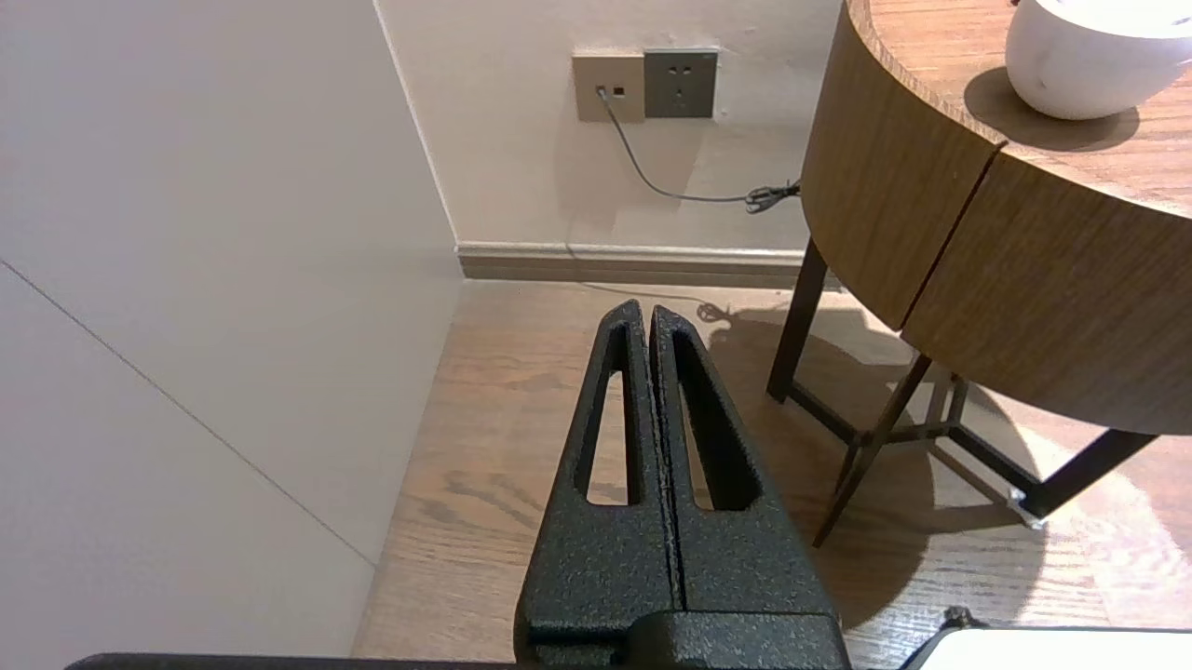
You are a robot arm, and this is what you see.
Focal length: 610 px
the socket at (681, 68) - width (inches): 3.2
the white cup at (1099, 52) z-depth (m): 0.271
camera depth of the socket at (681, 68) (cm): 71.0
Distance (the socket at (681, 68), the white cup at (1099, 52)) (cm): 49.6
